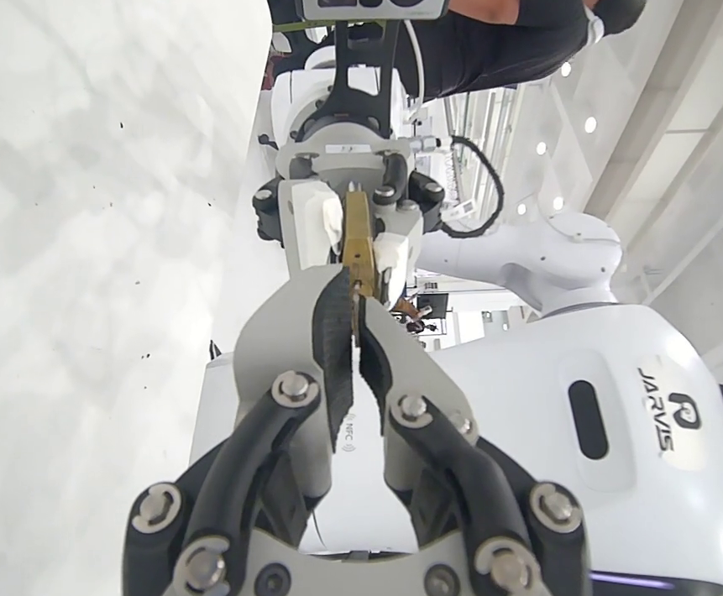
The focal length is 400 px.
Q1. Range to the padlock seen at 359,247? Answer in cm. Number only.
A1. 13.0

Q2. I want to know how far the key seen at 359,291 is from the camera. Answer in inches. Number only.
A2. 5.1

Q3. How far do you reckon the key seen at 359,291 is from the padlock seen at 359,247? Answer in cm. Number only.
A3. 1.4

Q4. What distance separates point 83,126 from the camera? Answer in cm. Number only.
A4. 23.1

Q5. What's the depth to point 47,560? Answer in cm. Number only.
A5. 19.0

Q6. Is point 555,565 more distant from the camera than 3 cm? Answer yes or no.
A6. Yes

